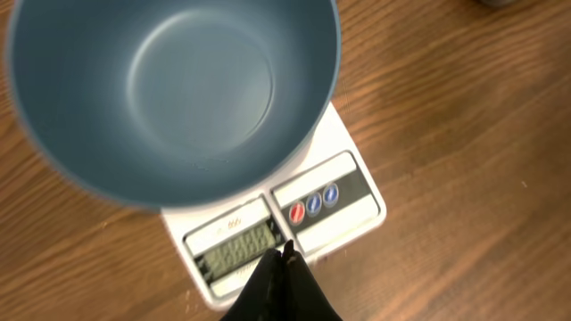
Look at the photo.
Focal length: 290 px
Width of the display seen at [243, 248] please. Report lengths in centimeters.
Probably around 2 centimeters.
